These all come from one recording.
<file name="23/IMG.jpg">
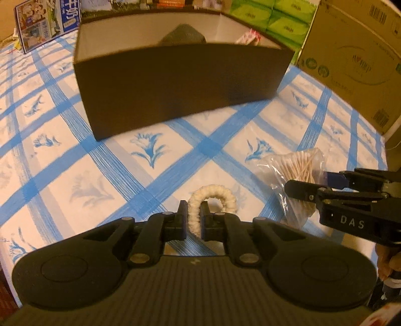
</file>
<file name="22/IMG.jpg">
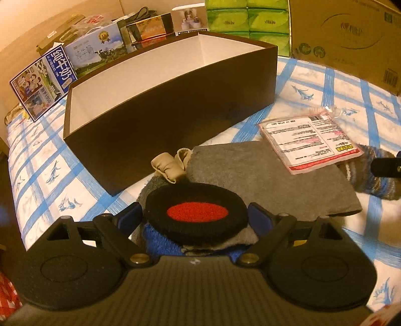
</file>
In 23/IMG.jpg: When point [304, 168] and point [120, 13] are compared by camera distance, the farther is point [120, 13].
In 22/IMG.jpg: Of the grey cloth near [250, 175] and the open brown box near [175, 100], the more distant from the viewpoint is the open brown box.
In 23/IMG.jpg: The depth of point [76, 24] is 50.1 cm.
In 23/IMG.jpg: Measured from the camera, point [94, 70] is 15.1 cm away.
